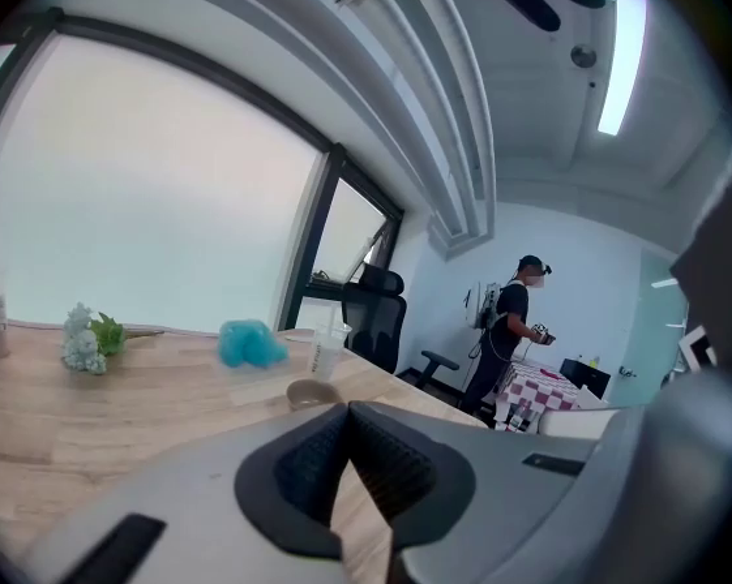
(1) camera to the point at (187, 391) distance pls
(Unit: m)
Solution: Roughly 0.237 meters.
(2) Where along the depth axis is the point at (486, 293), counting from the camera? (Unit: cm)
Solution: Roughly 153.8 centimeters.
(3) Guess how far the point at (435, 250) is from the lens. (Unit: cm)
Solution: Roughly 200.0 centimeters.
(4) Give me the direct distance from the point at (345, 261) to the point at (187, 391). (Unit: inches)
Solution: Roughly 58.3 inches.
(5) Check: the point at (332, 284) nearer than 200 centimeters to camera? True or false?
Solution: True.
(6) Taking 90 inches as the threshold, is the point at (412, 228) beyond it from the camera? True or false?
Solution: False.
